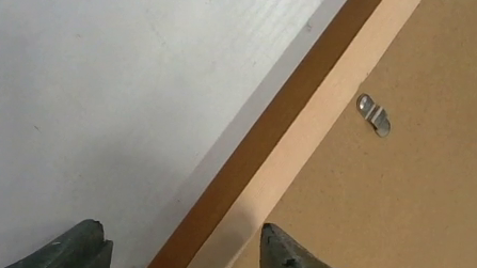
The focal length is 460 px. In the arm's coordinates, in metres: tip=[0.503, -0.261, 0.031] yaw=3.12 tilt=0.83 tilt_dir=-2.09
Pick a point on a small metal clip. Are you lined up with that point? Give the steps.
Small metal clip: pixel (374, 113)
Where the gripper would land if lowered straight down: (165, 221)
Gap right in the image ≈ 0.090 m
Gap up in the image ≈ 0.036 m
Image right, in the arm's axes = (cos(yaw), sin(yaw)) = (cos(3.12), sin(3.12)) = (-1.000, 0.022)
Image up, in the arm's axes = (-sin(yaw), cos(yaw)) = (-0.022, -1.000)
Move = gap right · image right + gap up · image up = 0.090 · (-1.000, 0.022) + 0.036 · (-0.022, -1.000) = (-0.091, -0.034) m
Target = tip + move = (0.503, -0.261) + (-0.091, -0.034) = (0.412, -0.295) m
Distance to move = √((-0.091)² + (-0.034)²) = 0.097 m
Lined up (within 0.02 m)? 0.097 ≥ 0.02, so no
